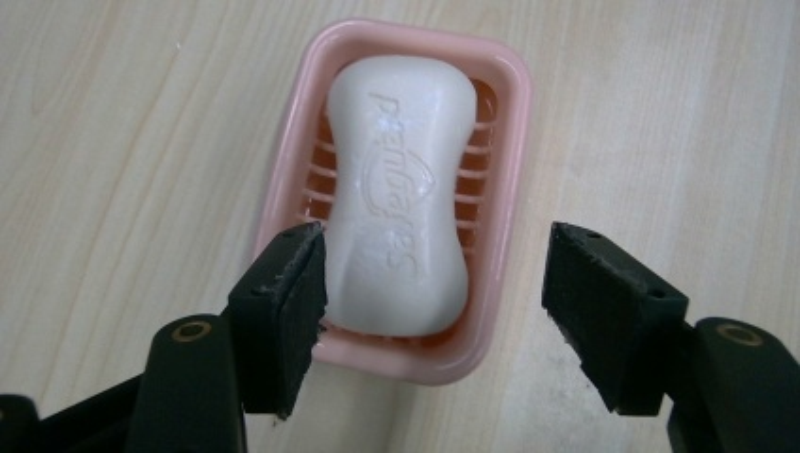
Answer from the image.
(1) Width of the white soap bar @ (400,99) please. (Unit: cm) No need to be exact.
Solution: About 4 cm
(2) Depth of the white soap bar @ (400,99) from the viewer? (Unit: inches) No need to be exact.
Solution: About 5 in
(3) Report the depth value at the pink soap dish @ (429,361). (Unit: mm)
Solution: About 132 mm
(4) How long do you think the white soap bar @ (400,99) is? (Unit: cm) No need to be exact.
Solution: About 9 cm
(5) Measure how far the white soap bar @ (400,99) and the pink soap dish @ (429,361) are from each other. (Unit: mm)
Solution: About 84 mm
